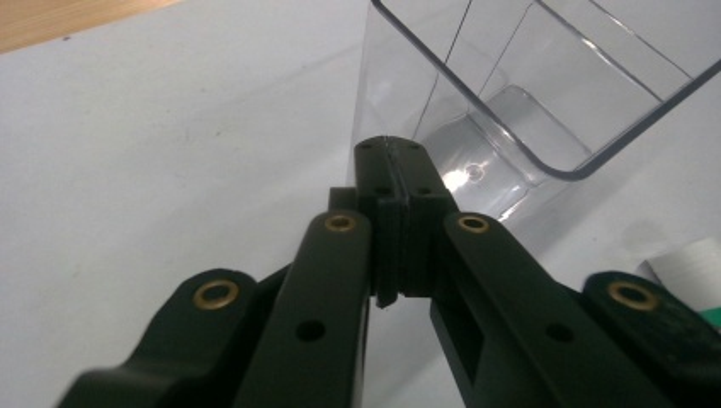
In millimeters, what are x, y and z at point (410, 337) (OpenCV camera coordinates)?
(20, 54, 148)

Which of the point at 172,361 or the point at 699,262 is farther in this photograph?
the point at 699,262

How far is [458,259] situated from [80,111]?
0.636 feet

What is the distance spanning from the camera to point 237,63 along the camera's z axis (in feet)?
0.654

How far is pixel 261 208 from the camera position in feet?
0.540

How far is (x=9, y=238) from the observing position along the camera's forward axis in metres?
0.148

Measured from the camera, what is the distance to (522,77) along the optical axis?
218 millimetres

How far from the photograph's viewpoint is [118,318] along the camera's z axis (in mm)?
139

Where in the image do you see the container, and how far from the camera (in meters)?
(510, 109), 0.211 meters

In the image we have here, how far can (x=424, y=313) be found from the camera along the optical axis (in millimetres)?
153

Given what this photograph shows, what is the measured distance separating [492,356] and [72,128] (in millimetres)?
202

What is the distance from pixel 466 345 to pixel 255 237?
0.107 metres

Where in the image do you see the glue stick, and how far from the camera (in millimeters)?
(689, 259), 154 millimeters

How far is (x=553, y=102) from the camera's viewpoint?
21.5 centimetres

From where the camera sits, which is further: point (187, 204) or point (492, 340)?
point (187, 204)

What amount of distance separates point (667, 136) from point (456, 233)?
0.205 m

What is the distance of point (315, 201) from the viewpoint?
6.65 inches

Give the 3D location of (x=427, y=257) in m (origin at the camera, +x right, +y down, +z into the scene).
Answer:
(0.016, 0.013, 0.090)

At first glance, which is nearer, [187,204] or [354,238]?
[354,238]
